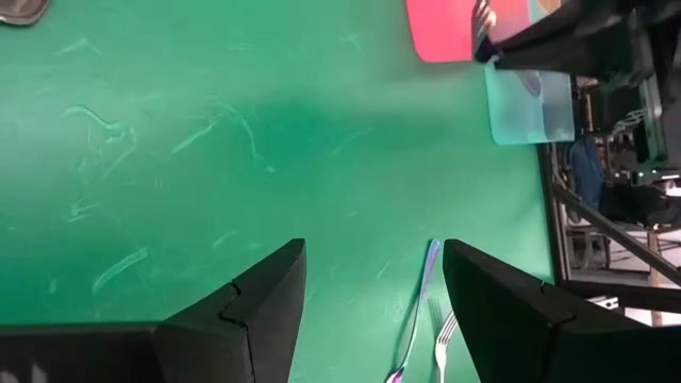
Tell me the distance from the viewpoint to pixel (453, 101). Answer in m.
0.39 m
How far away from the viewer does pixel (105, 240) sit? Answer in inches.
5 in
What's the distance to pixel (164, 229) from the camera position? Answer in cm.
16 cm
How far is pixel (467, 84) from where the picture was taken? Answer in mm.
427 mm
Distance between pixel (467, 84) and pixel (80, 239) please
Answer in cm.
42 cm
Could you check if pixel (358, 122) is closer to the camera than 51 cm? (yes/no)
yes
